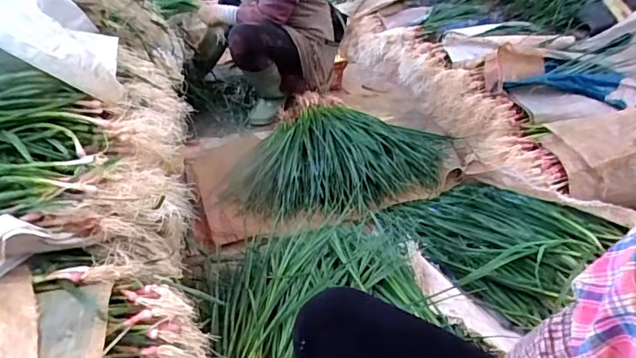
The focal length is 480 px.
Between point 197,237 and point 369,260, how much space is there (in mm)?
546

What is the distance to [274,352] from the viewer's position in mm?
788

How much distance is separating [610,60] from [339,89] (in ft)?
3.11

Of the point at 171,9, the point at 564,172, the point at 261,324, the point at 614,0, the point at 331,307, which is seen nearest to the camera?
the point at 331,307

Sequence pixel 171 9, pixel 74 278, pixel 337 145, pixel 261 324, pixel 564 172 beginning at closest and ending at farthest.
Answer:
pixel 74 278, pixel 261 324, pixel 564 172, pixel 337 145, pixel 171 9

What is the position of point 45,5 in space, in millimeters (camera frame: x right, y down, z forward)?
(-521, -331, 912)

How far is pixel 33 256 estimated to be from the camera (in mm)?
671

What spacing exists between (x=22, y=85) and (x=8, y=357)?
1.375 ft

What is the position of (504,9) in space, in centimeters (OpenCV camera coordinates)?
(83.5, -76.1, 214.2)

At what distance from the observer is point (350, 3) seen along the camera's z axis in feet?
7.83

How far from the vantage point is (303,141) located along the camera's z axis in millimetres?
1496

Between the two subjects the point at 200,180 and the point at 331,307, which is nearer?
the point at 331,307

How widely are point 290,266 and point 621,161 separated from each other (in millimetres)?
889

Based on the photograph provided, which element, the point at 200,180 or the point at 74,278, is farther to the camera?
the point at 200,180

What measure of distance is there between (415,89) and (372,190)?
2.127 feet

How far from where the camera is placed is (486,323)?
0.88 m

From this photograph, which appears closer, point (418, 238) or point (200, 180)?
point (418, 238)

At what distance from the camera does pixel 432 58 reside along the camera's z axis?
1.80 metres

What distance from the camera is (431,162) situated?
1.43 meters

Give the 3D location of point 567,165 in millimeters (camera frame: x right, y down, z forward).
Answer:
(643, -36, 1228)

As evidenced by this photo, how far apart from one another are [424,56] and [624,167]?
0.84 metres

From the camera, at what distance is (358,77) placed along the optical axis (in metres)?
2.14

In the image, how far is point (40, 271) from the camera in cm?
66.6
